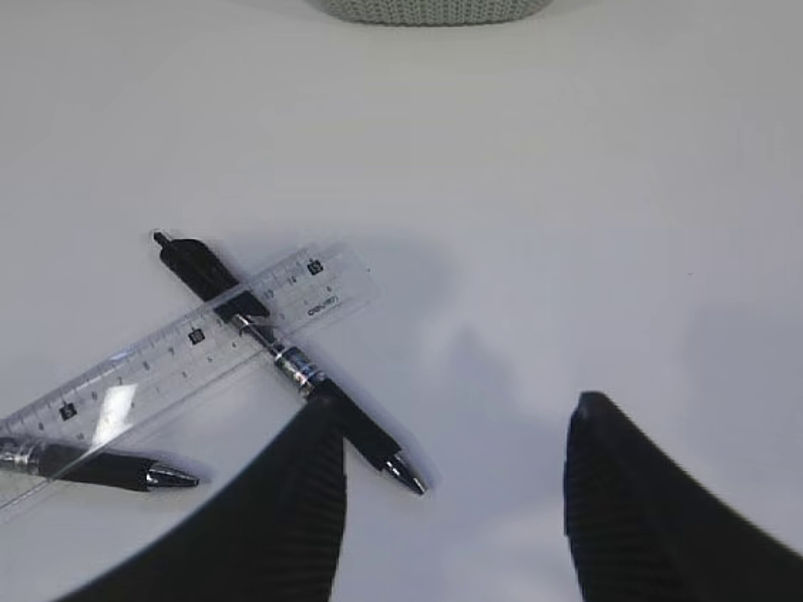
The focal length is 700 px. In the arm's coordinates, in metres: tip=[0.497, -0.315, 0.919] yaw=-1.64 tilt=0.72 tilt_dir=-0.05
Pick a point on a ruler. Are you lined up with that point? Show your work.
Ruler: pixel (185, 339)
Spot straight below the gripper: (452, 447)
Offset right in the picture ≈ -0.099 m
Offset up in the picture ≈ 0.041 m
Picture right, in the arm's axes = (cos(yaw), sin(yaw)) = (cos(-1.64), sin(-1.64)) = (-0.069, -0.998)
Picture up, in the arm's axes = (-sin(yaw), cos(yaw)) = (0.998, -0.069)
Move = offset right × picture right + offset up × picture up = -0.099 × (-0.069, -0.998) + 0.041 × (0.998, -0.069) = (0.048, 0.096) m
New position = tip + move = (0.497, -0.315) + (0.048, 0.096) = (0.545, -0.219) m
Length of the move = √(0.048² + 0.096²) = 0.107 m
Lined up (within 0.02 m)? 0.107 ≥ 0.02, so no
